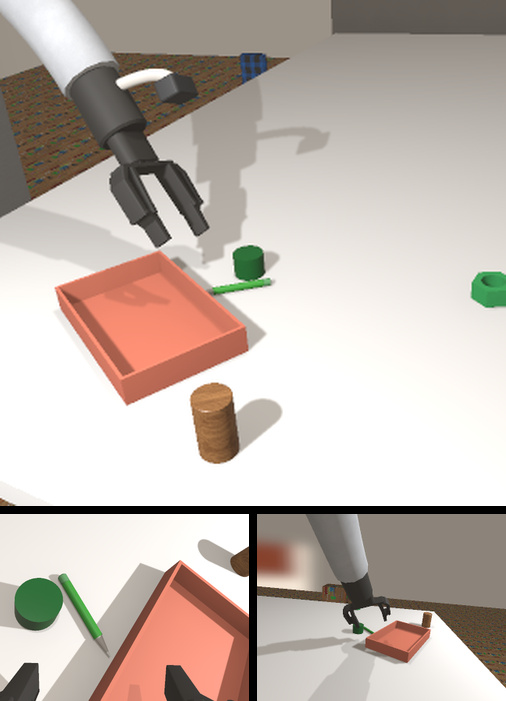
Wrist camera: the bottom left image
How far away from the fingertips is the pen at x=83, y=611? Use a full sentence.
Distance from the claw tips to the pen at x=83, y=611 is estimated at 7.9 cm.
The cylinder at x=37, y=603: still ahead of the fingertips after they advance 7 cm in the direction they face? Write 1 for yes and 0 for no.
0
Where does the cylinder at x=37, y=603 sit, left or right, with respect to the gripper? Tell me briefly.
The cylinder at x=37, y=603 lies to the gripper's left.
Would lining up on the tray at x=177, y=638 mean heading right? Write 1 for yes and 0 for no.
1
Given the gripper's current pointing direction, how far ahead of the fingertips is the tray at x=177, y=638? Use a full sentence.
In the gripper's forward direction, the gap from the tips to the tray at x=177, y=638 measures 9.7 cm.
